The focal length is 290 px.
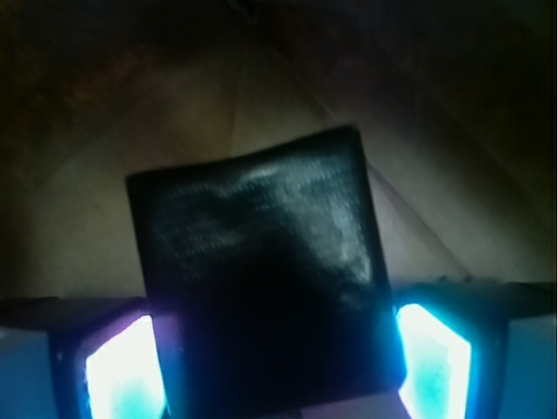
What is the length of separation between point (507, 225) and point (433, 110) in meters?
0.04

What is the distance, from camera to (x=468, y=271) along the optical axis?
0.08 metres

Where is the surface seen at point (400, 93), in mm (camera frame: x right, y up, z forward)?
(41, 36, 85)

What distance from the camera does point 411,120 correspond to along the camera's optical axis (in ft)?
0.27

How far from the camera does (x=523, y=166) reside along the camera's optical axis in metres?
0.08

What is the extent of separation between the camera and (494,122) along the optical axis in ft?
0.26

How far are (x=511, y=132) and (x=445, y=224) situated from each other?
3.5 cm

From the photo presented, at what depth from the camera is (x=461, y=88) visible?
82 millimetres

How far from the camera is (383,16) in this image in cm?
8.7

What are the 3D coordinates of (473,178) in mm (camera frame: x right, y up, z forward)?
(60, 10, 79)

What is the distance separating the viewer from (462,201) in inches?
3.11

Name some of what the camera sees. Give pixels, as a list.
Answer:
- black box [261,261]

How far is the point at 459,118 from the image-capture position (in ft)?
0.27
